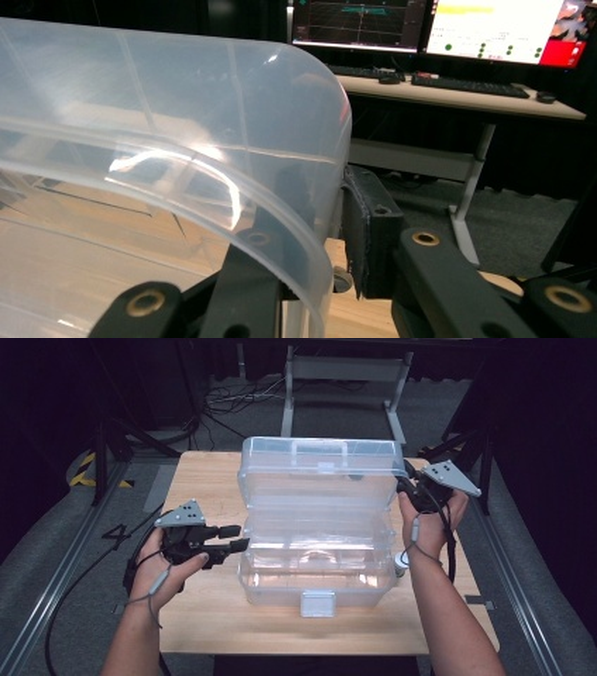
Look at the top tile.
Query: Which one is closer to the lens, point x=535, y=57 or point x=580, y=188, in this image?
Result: Point x=535, y=57
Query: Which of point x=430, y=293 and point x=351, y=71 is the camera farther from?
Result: Point x=351, y=71
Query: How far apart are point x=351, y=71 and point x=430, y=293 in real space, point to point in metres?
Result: 1.44m
